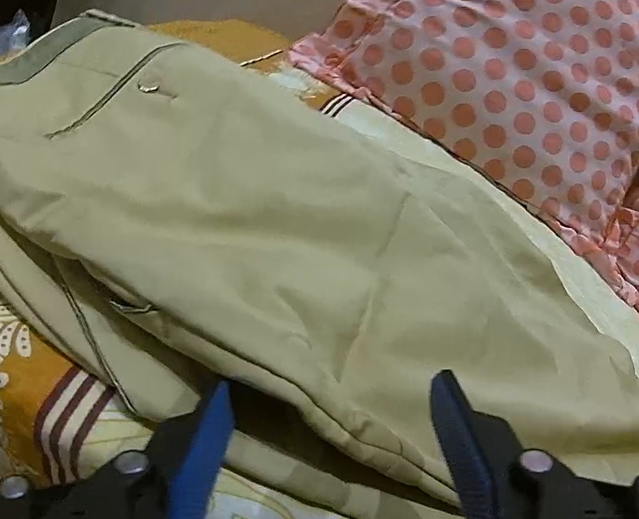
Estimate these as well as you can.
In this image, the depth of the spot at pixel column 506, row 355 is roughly 18.4 cm.
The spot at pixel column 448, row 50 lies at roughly 43.6 cm from the camera.
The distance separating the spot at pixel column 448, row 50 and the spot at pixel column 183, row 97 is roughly 35.7 cm.
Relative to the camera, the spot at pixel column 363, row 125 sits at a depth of 40.4 cm.
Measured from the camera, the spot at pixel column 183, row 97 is 20.6 cm away.
